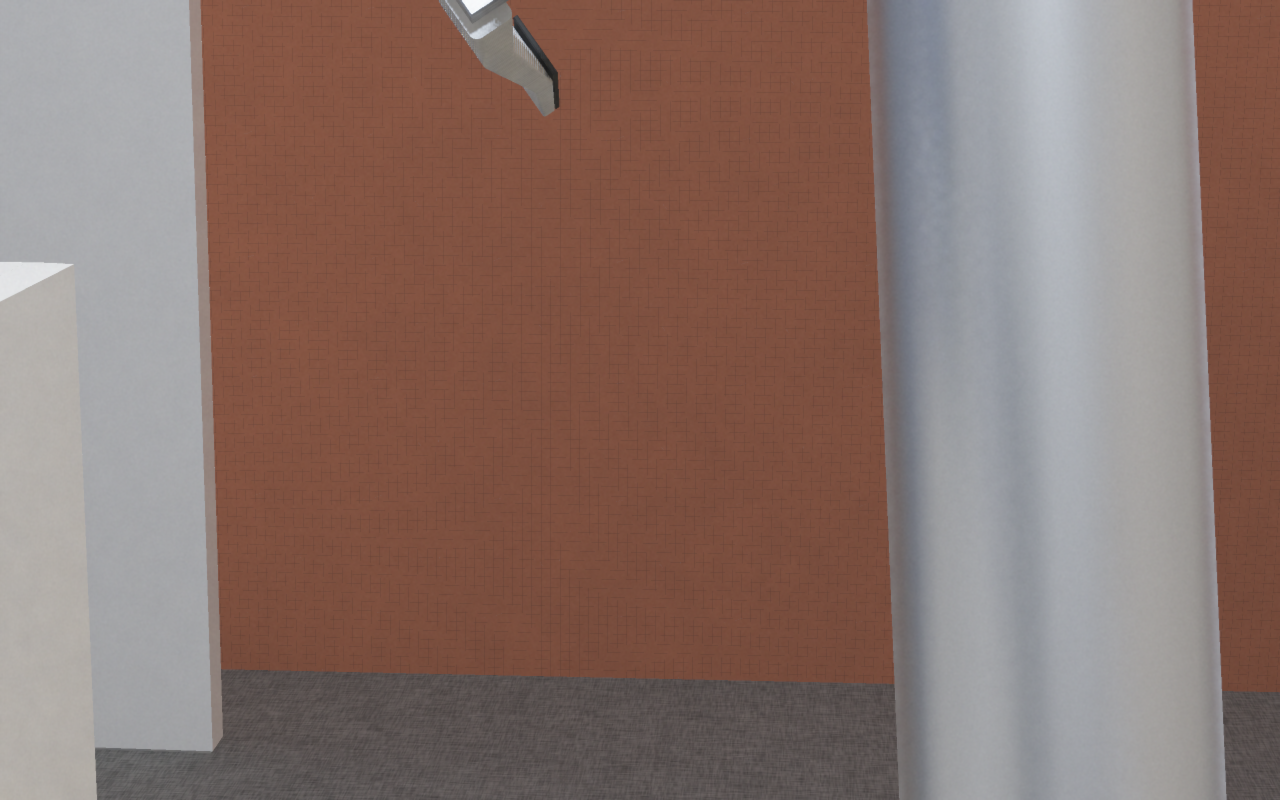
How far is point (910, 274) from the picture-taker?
376 mm

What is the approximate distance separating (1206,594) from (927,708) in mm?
47

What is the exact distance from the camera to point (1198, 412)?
376 mm

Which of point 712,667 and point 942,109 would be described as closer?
point 942,109

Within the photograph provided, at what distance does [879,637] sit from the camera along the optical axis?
3155mm

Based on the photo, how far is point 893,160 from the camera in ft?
1.246

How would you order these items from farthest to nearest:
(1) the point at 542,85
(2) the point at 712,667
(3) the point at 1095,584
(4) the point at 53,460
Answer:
(2) the point at 712,667, (1) the point at 542,85, (4) the point at 53,460, (3) the point at 1095,584

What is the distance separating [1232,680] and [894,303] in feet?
9.468

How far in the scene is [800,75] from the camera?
300.4cm

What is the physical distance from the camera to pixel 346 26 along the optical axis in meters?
3.015

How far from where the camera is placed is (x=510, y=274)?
3.073 m

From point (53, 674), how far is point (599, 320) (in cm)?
269.5

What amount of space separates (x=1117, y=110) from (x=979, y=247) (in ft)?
0.096

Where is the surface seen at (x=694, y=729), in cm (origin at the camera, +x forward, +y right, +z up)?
(299.4, 6.7, -40.7)

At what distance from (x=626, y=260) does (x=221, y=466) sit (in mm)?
593

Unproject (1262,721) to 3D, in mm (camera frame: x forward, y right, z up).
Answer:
(3039, 780, -403)

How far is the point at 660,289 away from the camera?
306.9 centimetres

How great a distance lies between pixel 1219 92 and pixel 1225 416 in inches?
16.14

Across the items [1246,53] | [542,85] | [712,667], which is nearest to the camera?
[542,85]

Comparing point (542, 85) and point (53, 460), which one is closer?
point (53, 460)

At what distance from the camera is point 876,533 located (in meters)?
3.125

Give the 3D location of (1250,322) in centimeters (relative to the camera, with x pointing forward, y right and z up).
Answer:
(304.6, 76.7, 9.7)
